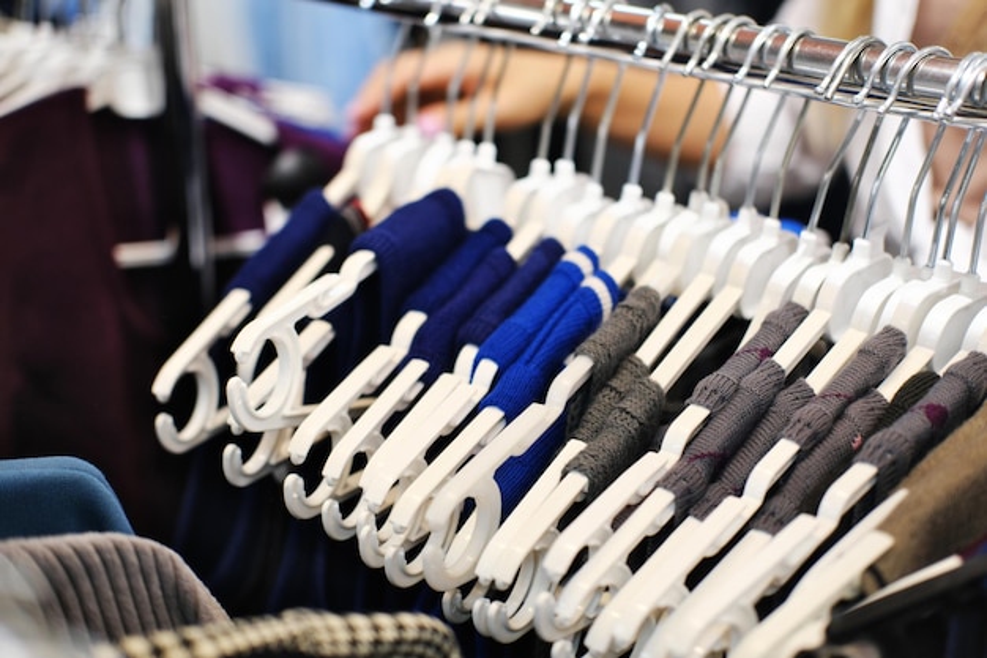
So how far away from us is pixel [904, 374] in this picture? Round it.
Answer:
59 centimeters
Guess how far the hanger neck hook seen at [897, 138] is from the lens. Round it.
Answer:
62 centimeters
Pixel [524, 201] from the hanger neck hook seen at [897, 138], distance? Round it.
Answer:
17 centimeters
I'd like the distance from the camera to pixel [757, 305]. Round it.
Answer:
64 centimeters
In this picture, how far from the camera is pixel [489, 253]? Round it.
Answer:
67 centimeters
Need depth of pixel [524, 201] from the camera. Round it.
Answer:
70 centimeters
